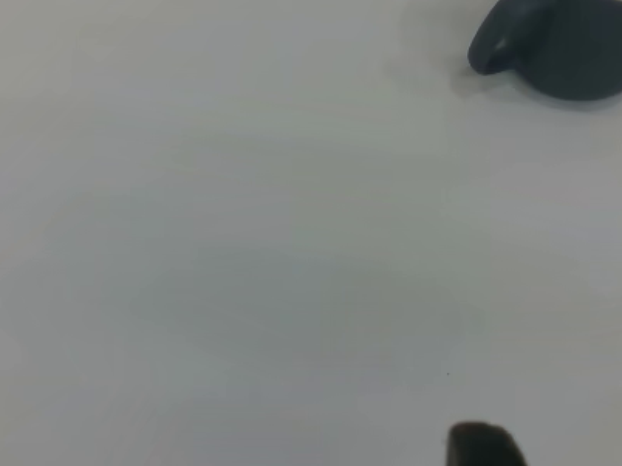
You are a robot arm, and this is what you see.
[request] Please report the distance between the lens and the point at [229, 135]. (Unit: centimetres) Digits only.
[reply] 53.6
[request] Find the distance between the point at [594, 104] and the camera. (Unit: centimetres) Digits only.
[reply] 57.2
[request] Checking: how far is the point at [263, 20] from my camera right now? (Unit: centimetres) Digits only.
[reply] 57.9
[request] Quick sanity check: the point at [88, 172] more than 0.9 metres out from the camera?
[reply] no
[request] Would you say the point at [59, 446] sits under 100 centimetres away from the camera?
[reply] yes
